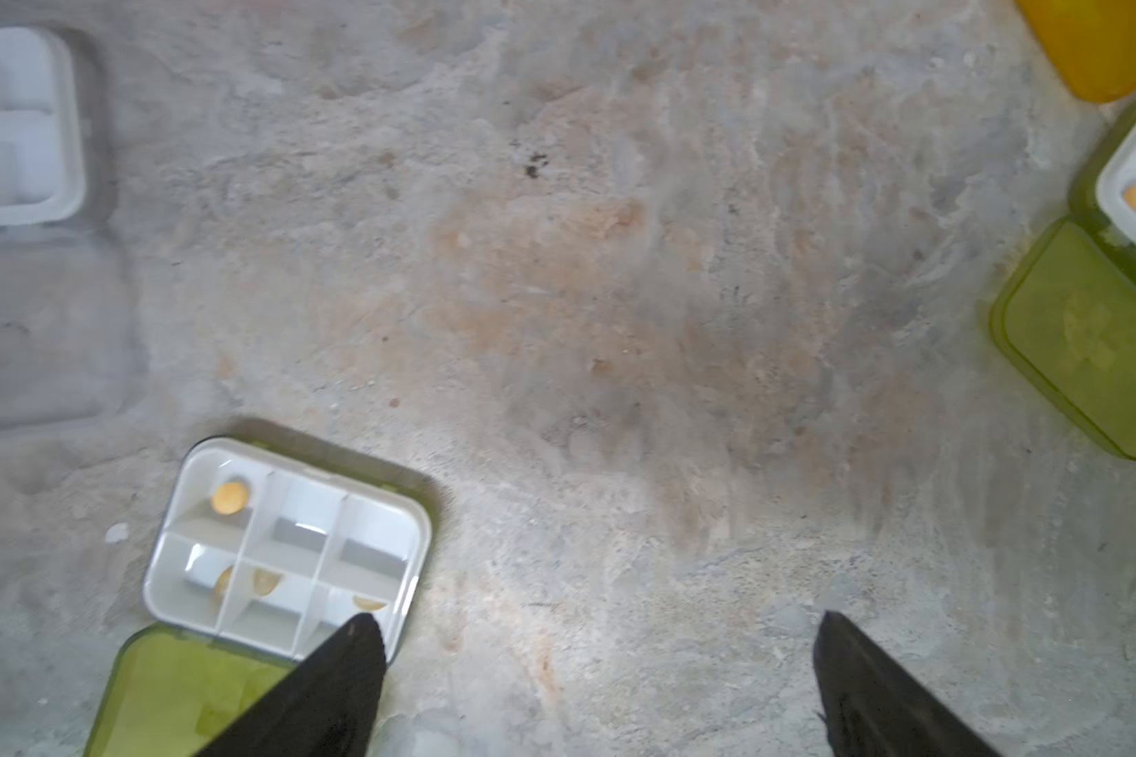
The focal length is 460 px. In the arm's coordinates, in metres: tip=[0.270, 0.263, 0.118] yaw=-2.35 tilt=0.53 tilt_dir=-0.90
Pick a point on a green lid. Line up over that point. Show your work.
Green lid: at (1118, 363)
Spot straight below the gripper: (577, 511)
Offset right in the picture ≈ 0.256 m
Offset up in the picture ≈ 0.063 m
Picture right, in the arm's axes = (cos(yaw), sin(yaw)) = (cos(-2.35), sin(-2.35)) = (-0.703, -0.711)
Picture up, in the arm's axes = (-sin(yaw), cos(yaw)) = (0.711, -0.703)
Move = offset right × picture right + offset up × picture up = 0.256 × (-0.703, -0.711) + 0.063 × (0.711, -0.703) = (-0.135, -0.226) m
New position = tip + move = (0.270, 0.263) + (-0.135, -0.226) = (0.135, 0.037) m
Distance to move = √((-0.135)² + (-0.226)²) = 0.263 m
Lined up already (within 0.02 m)? 0.263 ≥ 0.02, so no
